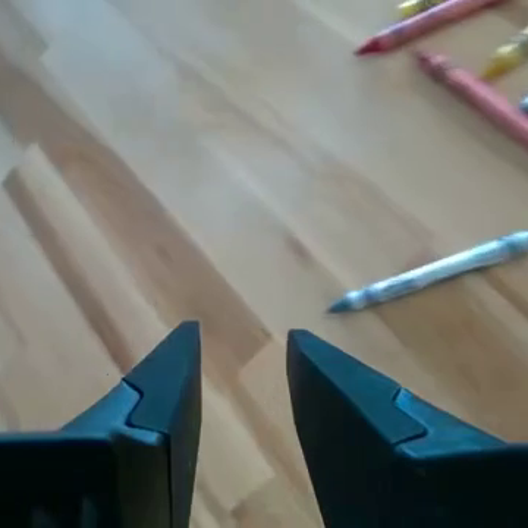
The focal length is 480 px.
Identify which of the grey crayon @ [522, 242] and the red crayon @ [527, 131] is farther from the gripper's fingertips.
The red crayon

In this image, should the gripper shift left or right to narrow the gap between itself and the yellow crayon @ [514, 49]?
Right

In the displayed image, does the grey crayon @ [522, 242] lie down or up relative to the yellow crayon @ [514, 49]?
Down

